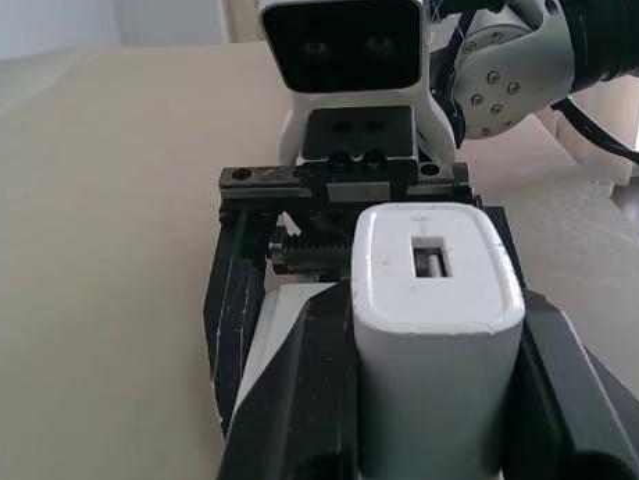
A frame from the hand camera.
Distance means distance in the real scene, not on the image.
Q: What distance separates the spot at 13,125 from the spot at 425,66? Round it. Spell it out.
A: forty centimetres
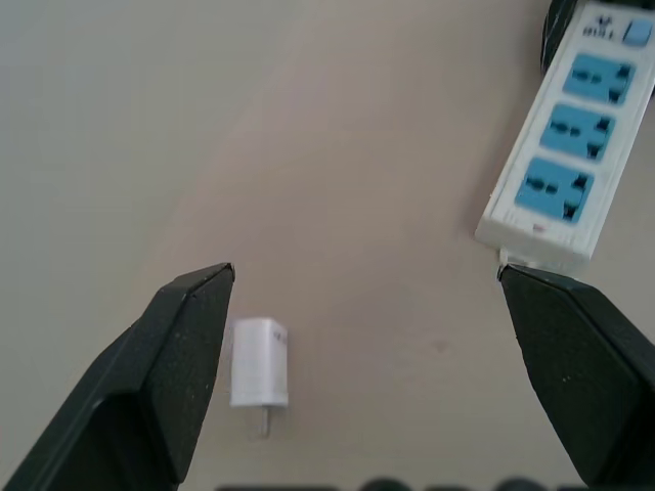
Q: What distance separates the spot at 219,311 from the spot at 284,370? Round it. Spell it out.
A: sixteen centimetres
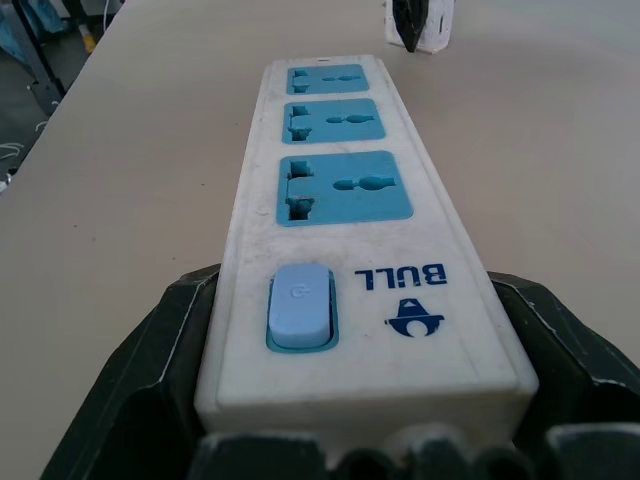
Q: What distance separates the spot at 19,186 from the spot at 354,297? Round it. Spell it out.
A: nineteen centimetres
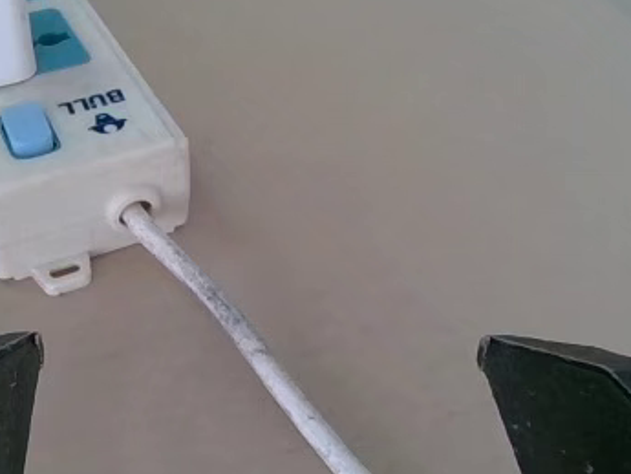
Q: What distance separates the spot at 116,277 from the spot at 308,204? Round it. Spell it out.
A: seven centimetres
